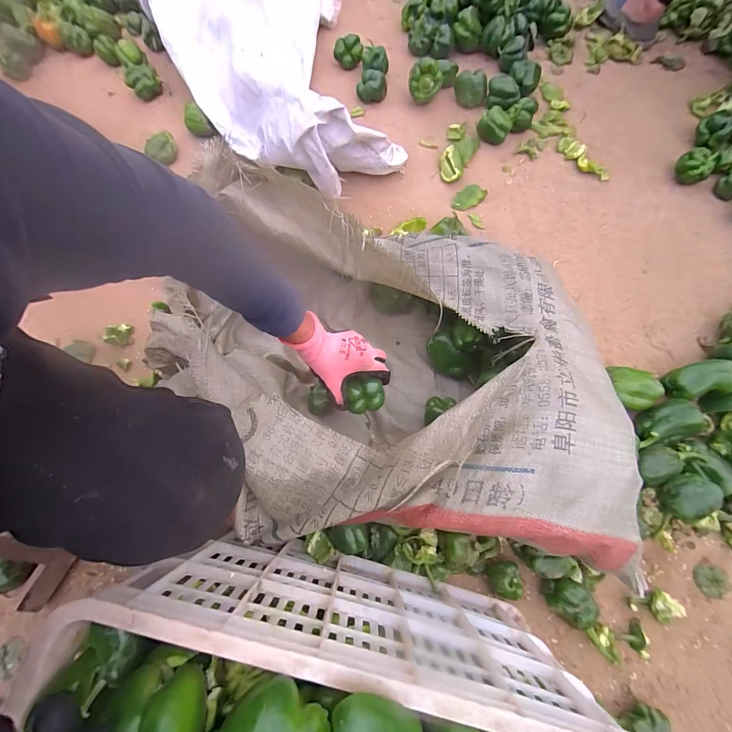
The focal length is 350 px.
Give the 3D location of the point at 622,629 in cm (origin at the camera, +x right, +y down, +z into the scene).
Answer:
(39.8, 40.9, 54.8)

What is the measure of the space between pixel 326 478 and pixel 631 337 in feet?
2.19

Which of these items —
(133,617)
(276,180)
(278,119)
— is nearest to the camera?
(133,617)

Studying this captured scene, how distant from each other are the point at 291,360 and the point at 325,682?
1.526 ft

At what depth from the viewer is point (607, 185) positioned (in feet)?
2.68

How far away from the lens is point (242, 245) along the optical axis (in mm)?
318

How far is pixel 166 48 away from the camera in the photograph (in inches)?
35.50

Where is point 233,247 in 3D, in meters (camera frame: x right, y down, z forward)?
(-0.118, -0.106, 0.314)

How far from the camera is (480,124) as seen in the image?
0.84m

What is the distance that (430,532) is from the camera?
0.57 meters

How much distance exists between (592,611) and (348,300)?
0.64 metres

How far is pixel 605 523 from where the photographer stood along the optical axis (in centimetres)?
43.0

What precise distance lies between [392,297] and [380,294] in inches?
1.02

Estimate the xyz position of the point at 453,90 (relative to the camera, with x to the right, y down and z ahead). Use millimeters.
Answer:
(216, -681, 874)

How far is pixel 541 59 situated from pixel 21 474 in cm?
129.1

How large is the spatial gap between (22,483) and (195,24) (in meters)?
1.18

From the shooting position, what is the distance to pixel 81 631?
11.69 inches

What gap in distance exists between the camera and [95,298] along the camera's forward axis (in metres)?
0.73

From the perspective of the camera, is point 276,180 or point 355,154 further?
point 355,154

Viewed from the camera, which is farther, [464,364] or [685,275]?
[685,275]

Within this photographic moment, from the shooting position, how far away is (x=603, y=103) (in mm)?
891

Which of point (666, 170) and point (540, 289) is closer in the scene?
point (540, 289)

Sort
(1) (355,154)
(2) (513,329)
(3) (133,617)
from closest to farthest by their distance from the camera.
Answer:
(3) (133,617), (2) (513,329), (1) (355,154)
